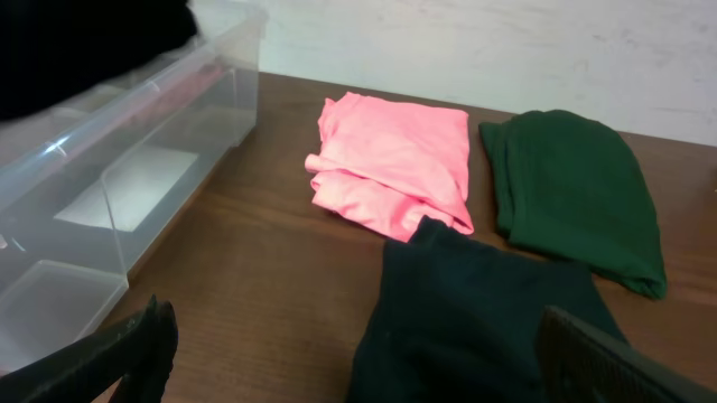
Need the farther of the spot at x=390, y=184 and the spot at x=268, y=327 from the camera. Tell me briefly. It would be the spot at x=390, y=184.
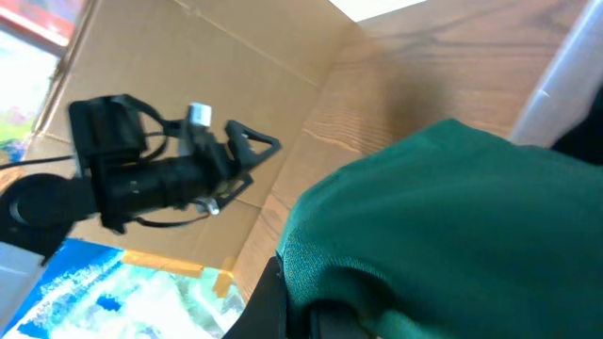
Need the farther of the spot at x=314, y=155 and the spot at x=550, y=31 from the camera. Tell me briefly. It would be the spot at x=314, y=155.
